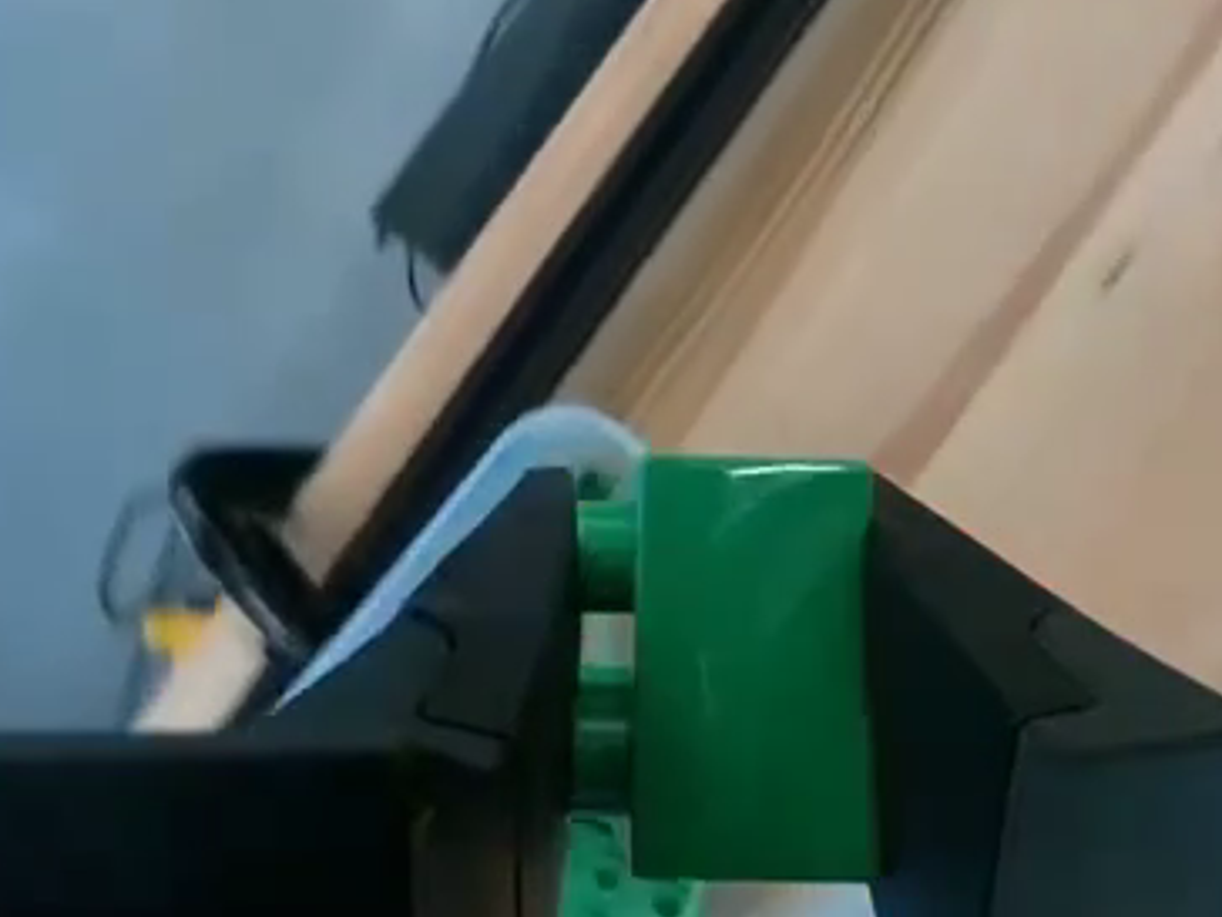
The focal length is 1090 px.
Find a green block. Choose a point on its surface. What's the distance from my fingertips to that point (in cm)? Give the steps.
Where the fingertips would meet: at (705, 526), depth ≈ 11.0 cm
Green block: at (750, 784), depth ≈ 8.7 cm
Forward = object depth − fingertip depth = 8.7 − 11.0 = -2.3 cm
Right of the fingertips ≈ 0.2 cm
Down from the fingertips ≈ 1.7 cm
Total distance = √(forward² + right² + down²) = √((-2.3)² + 0.2² + 1.7²) = 2.9 cm
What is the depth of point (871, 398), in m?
0.296
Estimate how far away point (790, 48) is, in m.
0.311
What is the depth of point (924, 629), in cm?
7.3
